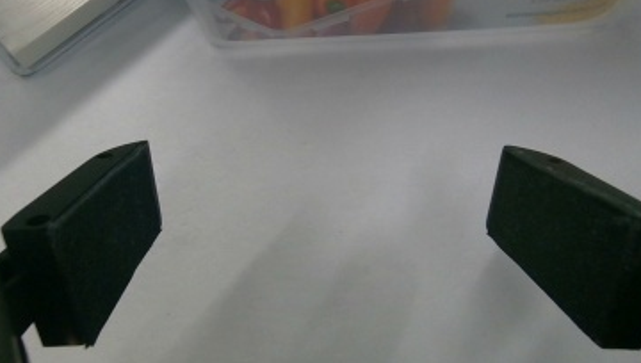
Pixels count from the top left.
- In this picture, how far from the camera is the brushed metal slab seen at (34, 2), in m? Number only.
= 0.196
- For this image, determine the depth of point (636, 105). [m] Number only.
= 0.145
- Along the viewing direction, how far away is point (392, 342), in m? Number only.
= 0.116
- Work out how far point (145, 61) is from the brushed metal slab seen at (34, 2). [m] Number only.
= 0.078
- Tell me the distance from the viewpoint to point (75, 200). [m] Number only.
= 0.067
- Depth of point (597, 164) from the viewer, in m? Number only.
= 0.136
